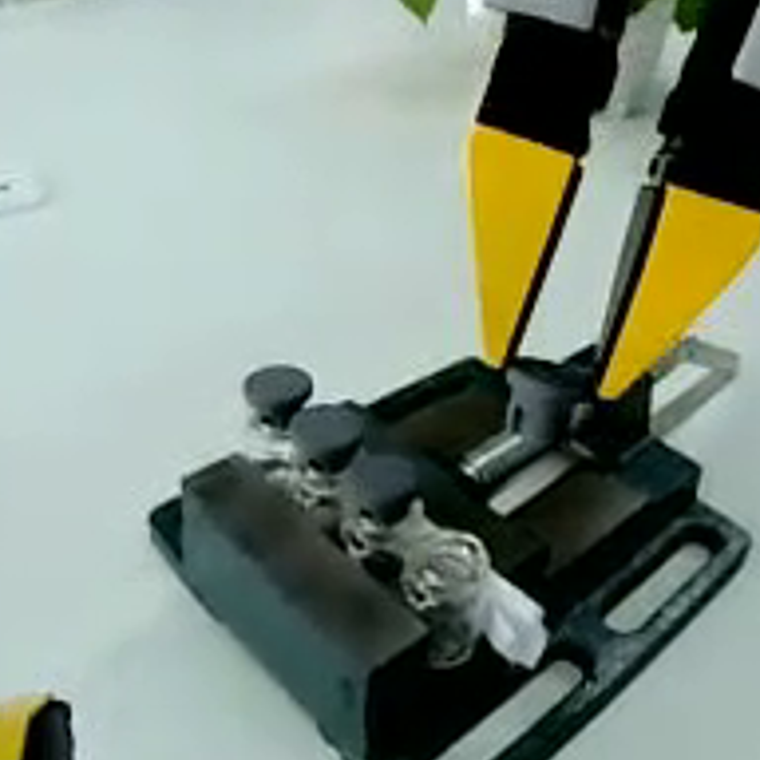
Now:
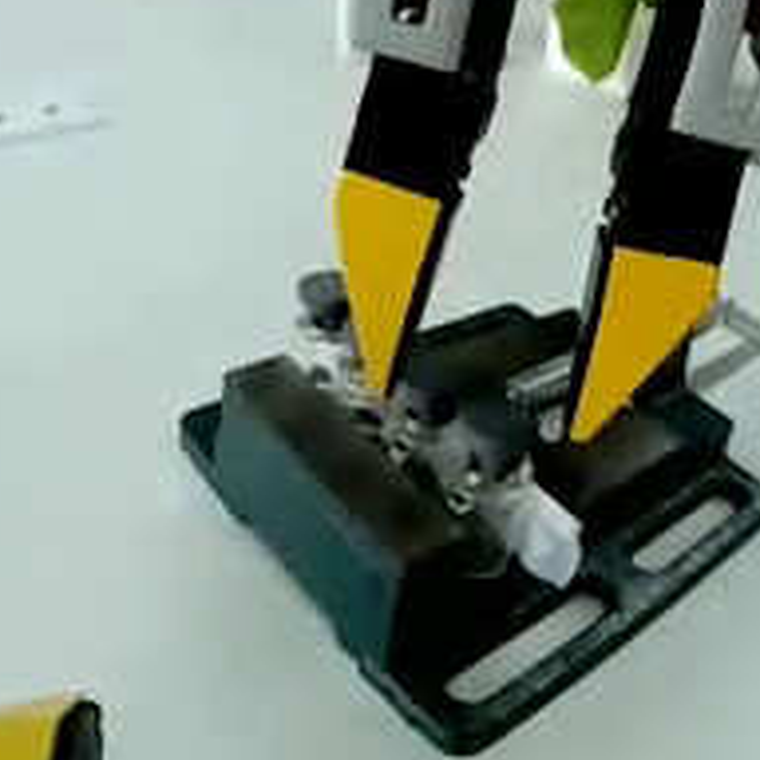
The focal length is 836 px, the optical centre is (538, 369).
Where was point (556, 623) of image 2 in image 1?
[532, 695]
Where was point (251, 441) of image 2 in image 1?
[214, 545]
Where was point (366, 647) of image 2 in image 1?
[345, 738]
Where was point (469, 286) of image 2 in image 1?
[429, 340]
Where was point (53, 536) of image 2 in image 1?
[35, 646]
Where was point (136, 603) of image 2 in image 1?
[120, 710]
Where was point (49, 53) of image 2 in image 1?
out of view
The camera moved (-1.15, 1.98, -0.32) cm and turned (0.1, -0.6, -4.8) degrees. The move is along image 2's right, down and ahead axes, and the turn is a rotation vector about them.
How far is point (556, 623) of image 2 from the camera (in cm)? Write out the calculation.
In image 1: (532, 695)
Lens distortion: too large to triangulate
Depth ≈ 21.8 cm
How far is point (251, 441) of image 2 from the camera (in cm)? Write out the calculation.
In image 1: (214, 545)
Lens distortion: too large to triangulate
Depth ≈ 20.1 cm
